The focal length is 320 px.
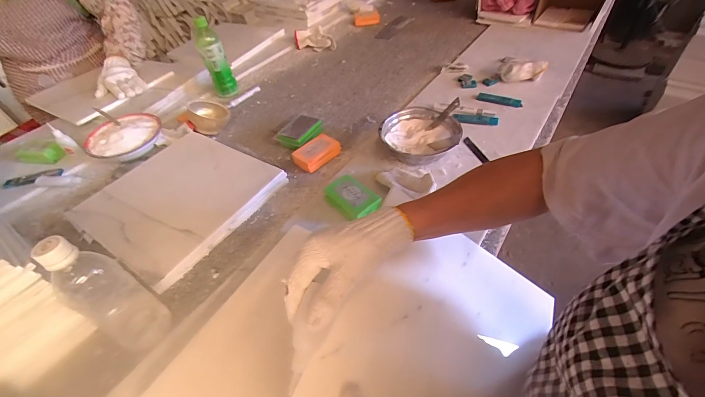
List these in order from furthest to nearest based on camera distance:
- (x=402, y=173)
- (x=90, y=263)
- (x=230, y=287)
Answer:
(x=402, y=173) → (x=230, y=287) → (x=90, y=263)

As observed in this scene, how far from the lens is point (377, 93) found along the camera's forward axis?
34.58 inches

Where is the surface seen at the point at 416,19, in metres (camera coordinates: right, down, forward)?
(0.244, -0.683, 1.231)

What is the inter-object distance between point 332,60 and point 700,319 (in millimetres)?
1033

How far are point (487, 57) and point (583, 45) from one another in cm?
35.3

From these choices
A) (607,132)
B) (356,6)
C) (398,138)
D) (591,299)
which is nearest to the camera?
(591,299)

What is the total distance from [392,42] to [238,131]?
63.9cm

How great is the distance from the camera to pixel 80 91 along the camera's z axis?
0.914m

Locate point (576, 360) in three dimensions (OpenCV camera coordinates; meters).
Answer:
(0.154, 0.111, 0.221)

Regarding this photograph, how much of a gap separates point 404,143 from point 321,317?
45.7 centimetres

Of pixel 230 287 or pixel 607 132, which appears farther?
pixel 230 287

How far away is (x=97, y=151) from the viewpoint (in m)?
0.721

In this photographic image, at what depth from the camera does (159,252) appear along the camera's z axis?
1.767 feet

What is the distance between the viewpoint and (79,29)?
37.45 inches

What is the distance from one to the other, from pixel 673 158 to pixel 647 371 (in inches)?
6.33

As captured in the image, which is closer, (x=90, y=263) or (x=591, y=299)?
(x=591, y=299)

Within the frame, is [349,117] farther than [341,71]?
No

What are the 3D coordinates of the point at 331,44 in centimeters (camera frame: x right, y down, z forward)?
(-7.1, -51.9, 108.7)

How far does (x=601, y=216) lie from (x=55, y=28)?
1318mm

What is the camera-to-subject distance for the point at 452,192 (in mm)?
360

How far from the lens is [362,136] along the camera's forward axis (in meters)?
0.751

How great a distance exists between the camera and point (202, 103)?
0.796m

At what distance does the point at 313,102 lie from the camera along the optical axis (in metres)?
0.874
